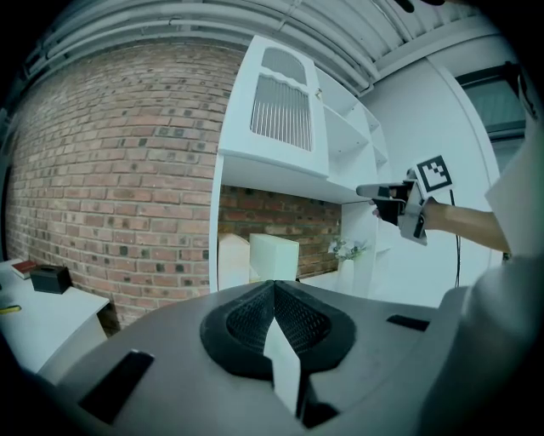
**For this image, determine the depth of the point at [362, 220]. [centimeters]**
The point at [362, 220] sits about 60.4 centimetres away.

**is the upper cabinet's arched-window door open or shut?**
shut

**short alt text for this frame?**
Gripper view of a white cabinet and brickwork

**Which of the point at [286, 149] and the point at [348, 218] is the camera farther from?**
Looks like the point at [348, 218].

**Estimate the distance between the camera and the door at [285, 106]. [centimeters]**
It's 30.0 centimetres away.

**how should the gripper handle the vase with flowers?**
Grip the vase gently around its body and keep it upright, staying clear of the flowers.

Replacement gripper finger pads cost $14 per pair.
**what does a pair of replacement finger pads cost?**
A pair of replacement finger pads costs $14.

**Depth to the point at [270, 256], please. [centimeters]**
Around 29.3 centimetres.

